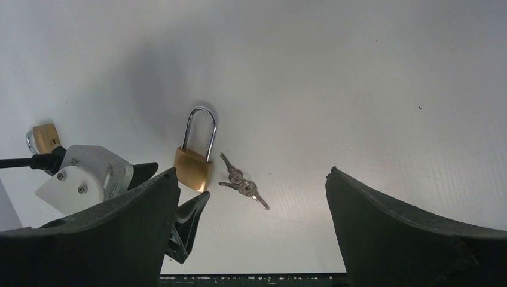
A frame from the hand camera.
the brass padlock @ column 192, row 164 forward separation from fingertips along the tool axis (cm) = 11.4
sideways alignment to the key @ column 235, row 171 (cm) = left by 2.5
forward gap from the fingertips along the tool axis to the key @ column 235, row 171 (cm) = 10.1
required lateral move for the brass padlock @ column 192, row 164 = left
